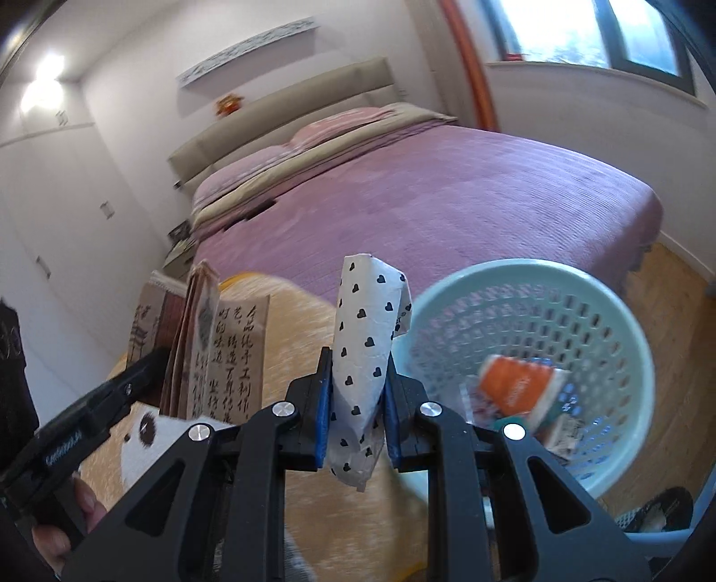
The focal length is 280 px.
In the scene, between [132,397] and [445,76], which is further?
[445,76]

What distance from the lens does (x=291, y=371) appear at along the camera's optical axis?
0.804 feet

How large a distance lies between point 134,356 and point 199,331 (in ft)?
0.177

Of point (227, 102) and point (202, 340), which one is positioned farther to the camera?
point (227, 102)

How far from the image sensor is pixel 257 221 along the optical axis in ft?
4.009

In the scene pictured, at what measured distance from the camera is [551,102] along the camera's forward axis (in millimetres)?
1096

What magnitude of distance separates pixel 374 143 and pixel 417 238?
42.09 inches

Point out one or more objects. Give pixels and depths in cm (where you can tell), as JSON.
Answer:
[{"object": "white heart-print paper wrapper", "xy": [365, 340], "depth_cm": 9.6}, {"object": "orange pack", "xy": [515, 385], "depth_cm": 29.9}, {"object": "pale green perforated trash basket", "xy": [627, 323]}]

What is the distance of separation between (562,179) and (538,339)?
680 millimetres

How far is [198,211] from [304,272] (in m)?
1.115

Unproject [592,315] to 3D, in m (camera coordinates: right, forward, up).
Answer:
(0.255, 0.219, -0.027)

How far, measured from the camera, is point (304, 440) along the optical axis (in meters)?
0.069

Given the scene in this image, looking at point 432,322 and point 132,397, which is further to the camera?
point 432,322

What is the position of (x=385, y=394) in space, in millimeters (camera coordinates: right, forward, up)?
(10, 92, -37)

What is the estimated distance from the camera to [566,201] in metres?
0.570

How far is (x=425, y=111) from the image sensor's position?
1488mm

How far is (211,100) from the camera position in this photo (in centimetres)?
153.4

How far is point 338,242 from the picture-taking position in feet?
2.577
